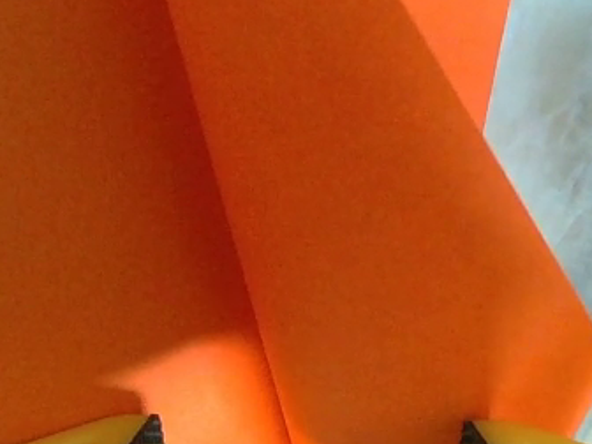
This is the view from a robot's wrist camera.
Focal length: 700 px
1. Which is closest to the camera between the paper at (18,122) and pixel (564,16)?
It's the paper at (18,122).
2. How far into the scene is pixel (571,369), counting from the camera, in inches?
4 in, roughly.
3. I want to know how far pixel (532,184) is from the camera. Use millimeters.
Estimated at 152 mm.
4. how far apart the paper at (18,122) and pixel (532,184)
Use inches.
About 4 in apart.
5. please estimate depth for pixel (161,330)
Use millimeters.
Estimated at 91 mm.
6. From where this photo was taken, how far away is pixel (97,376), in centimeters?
Close to 9 cm.
